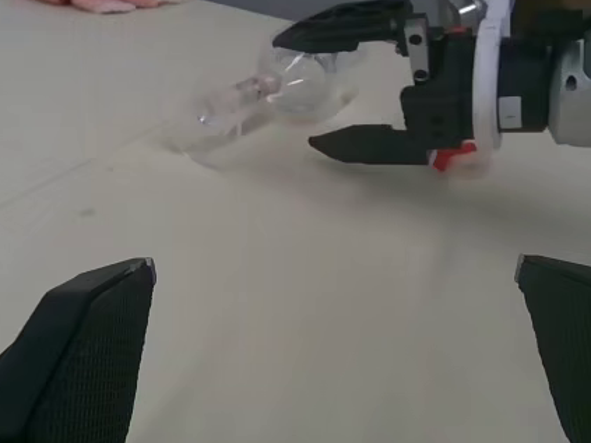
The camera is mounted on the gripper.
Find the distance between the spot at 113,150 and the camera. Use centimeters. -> I'd say 35.2 centimeters.
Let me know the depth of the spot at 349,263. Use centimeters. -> Looks like 27.1 centimeters.
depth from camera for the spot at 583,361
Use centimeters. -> That's 8.2 centimeters.
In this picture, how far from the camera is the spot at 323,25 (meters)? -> It's about 0.279 meters away.
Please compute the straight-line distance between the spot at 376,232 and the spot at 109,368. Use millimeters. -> I get 229 millimeters.
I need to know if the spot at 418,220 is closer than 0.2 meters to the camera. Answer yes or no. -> No.
